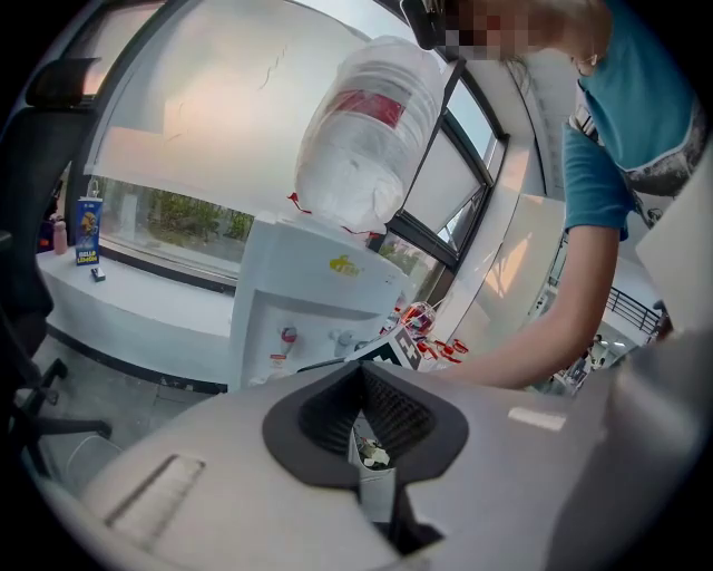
Prompt: For this image, determine the depth of the spot at (507, 250). Use centimeters. Tell me briefly.
Response: That's 105.7 cm.

Prompt: What's the camera's distance to the spot at (250, 167) (centimeters)? Tell me briefly.
Response: Roughly 56.2 cm.

Prompt: How far apart, point to point, are the spot at (433, 318) and the spot at (319, 165) (centimeters)? Tell me briefly.
Response: Around 118.6 cm, point to point.

Prompt: what depth is the spot at (319, 165) at
Use centimeters. Tell me briefly.
Response: Its depth is about 24.8 cm.

